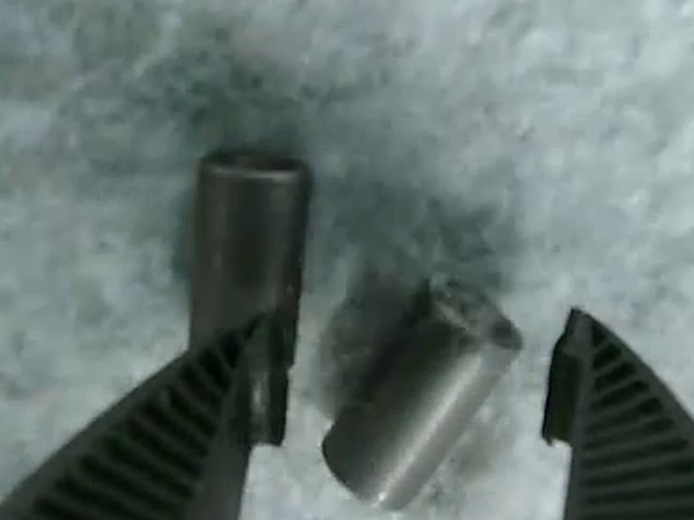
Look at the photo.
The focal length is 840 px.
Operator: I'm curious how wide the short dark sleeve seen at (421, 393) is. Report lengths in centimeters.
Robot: Close to 1.7 cm.
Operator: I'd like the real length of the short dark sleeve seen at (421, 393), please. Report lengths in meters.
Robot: Roughly 0.036 m.
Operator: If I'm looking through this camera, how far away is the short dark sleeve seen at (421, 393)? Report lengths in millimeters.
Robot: Depth: 126 mm.
